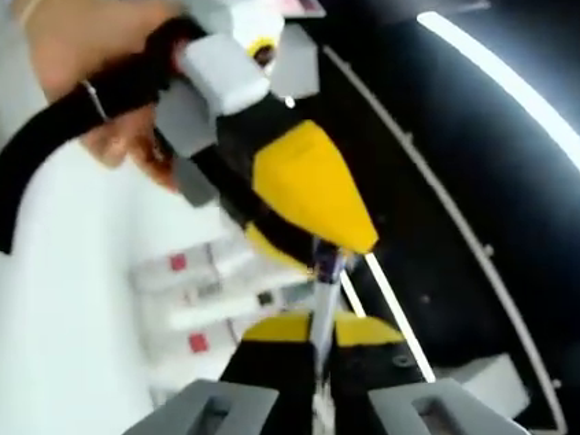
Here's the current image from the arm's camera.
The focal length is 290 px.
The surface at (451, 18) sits 177 cm from the camera.
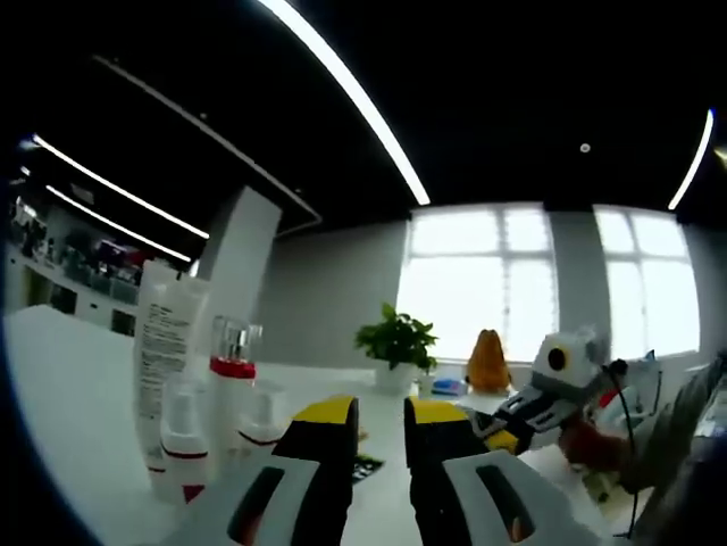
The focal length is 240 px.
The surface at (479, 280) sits 239 cm from the camera.
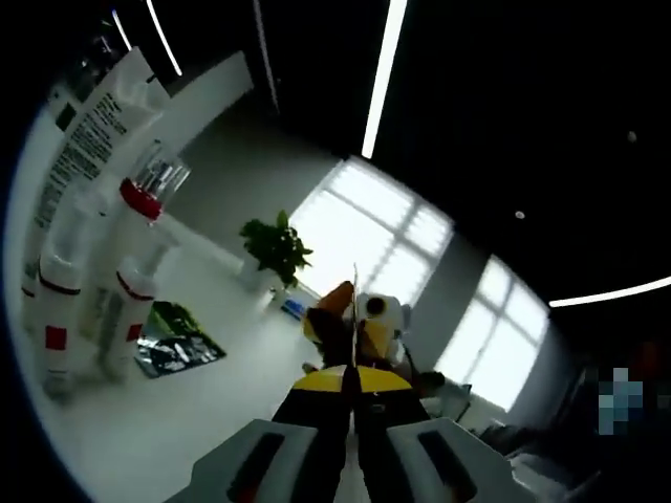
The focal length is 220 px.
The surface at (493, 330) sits 238 cm from the camera.
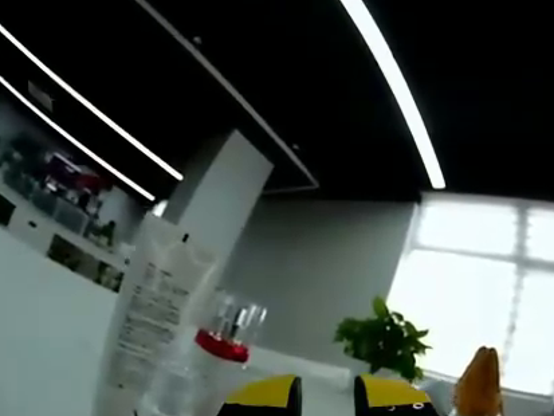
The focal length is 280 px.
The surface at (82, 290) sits 59 cm from the camera.
